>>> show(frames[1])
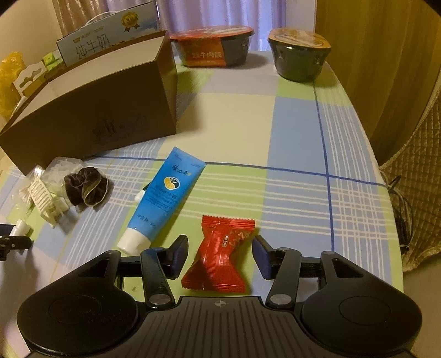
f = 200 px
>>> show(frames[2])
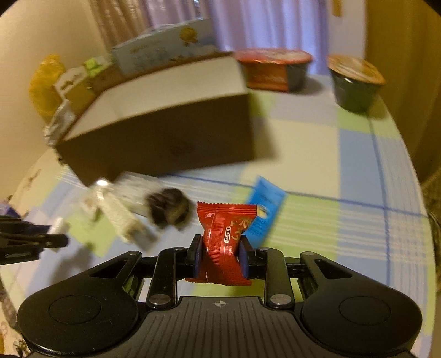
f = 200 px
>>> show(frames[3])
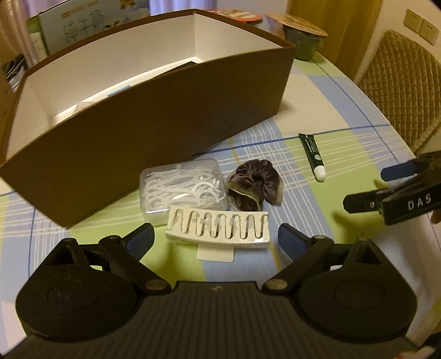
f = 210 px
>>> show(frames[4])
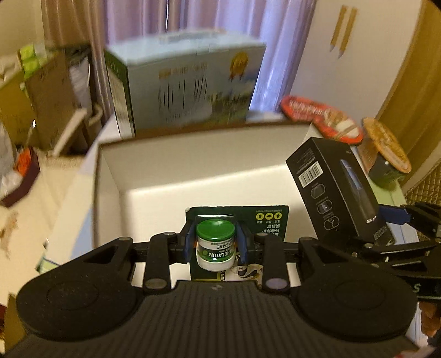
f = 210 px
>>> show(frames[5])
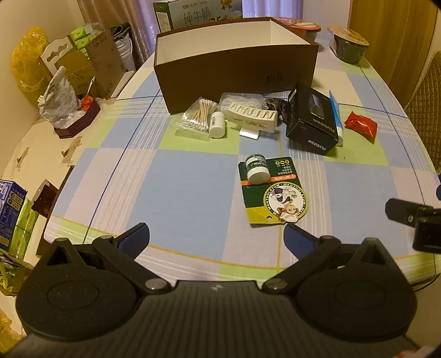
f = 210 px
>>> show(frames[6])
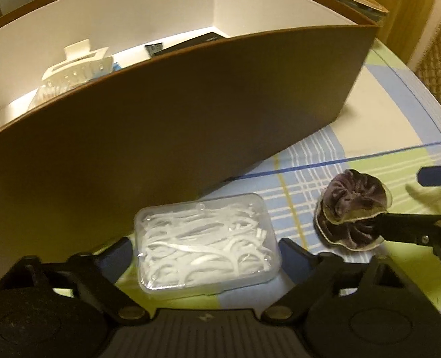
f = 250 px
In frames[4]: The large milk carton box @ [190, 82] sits 290 millimeters from the camera.
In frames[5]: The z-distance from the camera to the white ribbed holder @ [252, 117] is 324 millimeters.
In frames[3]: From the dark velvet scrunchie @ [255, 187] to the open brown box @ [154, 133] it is 106 millimeters.
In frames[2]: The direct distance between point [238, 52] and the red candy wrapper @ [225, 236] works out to 506 millimeters.
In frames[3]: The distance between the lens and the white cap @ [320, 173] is 233 millimeters.
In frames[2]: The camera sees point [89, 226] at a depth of 300 millimeters.
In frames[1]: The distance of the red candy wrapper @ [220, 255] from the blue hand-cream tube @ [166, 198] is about 95 millimeters.
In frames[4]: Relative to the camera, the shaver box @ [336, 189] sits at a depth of 147 millimeters.
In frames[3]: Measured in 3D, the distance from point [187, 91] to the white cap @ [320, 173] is 182 millimeters.
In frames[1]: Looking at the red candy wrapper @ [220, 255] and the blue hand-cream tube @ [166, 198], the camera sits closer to the red candy wrapper.
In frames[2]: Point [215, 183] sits 311 millimeters from the camera.
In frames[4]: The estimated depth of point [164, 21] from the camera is 924 millimeters.
